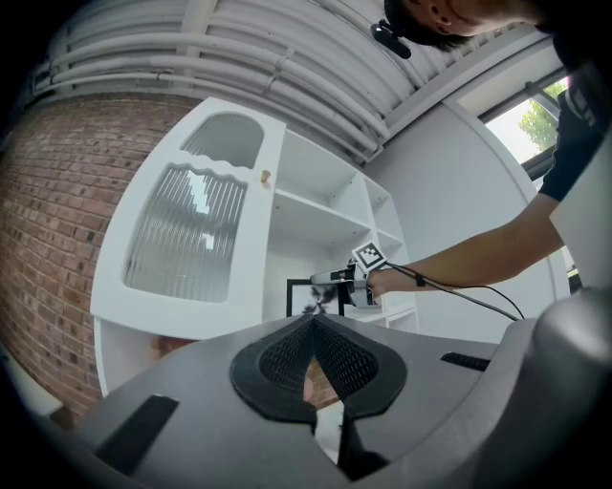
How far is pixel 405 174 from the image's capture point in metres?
1.038

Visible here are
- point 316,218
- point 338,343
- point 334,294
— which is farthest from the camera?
point 316,218

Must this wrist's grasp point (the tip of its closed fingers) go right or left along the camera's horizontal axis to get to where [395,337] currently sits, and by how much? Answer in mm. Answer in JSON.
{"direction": "right", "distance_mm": 40}

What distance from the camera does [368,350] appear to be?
5.8cm

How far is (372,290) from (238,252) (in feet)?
1.025

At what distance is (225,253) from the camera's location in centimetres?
23.1

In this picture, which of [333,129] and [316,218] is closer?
[316,218]

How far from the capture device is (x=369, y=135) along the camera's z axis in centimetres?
114.6

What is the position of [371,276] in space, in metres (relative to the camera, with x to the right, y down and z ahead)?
(0.152, 0.082, 0.331)

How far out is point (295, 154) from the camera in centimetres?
56.1

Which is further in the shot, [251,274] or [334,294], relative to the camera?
[334,294]

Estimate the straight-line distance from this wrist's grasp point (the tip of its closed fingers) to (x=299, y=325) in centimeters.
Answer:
2.5

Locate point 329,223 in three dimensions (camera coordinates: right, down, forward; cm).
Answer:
(7.0, -6.9, 49.0)

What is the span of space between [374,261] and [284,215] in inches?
11.39

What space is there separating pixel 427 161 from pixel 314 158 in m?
1.006

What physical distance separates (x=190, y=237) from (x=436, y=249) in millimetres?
1207

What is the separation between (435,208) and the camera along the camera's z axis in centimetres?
81.7

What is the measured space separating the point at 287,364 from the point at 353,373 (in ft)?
0.127

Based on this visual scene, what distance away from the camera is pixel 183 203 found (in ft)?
0.696

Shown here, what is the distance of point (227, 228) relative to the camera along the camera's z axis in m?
0.245

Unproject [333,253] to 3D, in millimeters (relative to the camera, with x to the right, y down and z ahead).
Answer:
(116, 51, 688)

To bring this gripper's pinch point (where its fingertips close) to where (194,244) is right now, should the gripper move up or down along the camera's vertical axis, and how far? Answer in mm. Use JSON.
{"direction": "up", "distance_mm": 52}

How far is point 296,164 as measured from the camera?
24.06 inches

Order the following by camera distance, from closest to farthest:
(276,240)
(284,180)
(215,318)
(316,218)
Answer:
(215,318) < (316,218) < (276,240) < (284,180)

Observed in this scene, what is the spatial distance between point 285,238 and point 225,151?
372 mm

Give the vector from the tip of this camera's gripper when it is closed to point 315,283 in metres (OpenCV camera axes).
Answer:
(0.008, 0.052, 0.260)
